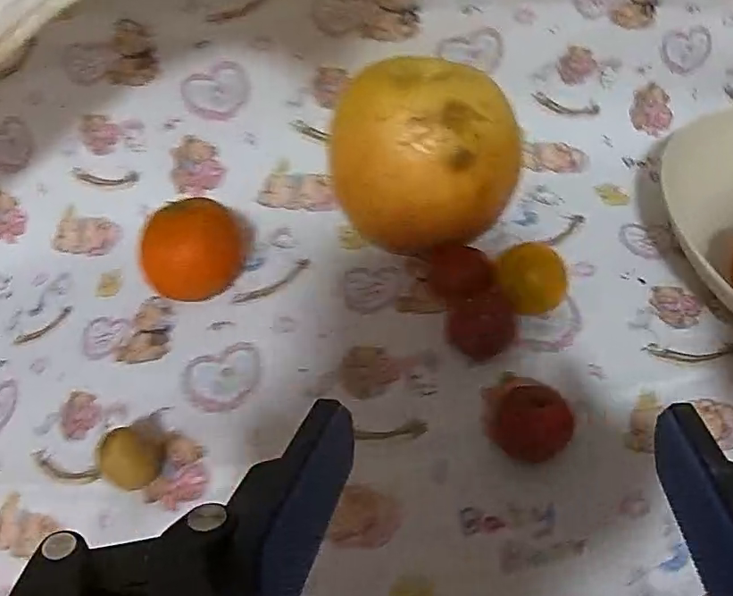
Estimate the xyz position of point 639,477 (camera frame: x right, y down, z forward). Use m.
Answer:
(0.091, 0.064, 0.165)

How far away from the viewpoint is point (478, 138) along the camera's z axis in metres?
0.202

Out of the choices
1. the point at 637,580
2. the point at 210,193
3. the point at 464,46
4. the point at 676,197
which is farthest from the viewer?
the point at 210,193

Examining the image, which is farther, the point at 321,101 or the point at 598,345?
the point at 321,101

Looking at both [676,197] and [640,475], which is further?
[676,197]

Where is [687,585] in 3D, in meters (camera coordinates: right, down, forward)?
(0.096, 0.096, 0.136)

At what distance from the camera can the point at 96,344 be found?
9.51 inches

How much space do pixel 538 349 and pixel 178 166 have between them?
0.211 m

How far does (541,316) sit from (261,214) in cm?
15.3

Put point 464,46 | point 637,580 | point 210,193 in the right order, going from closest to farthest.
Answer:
point 637,580 → point 464,46 → point 210,193

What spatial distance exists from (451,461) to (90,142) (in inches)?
9.69

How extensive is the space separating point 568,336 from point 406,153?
0.097 meters

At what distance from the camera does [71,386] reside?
0.227 m

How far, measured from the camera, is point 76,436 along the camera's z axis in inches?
8.26

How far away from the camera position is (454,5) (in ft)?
0.779

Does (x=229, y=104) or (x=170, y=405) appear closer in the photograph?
(x=170, y=405)

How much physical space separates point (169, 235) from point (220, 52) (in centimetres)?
9.3

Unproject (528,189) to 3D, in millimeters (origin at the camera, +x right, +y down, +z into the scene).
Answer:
(82, -56, 269)

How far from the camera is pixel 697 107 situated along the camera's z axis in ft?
0.927

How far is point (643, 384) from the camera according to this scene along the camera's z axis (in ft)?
0.615

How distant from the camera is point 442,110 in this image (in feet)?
0.652

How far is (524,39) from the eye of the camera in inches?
10.02

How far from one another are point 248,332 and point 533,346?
0.391 ft
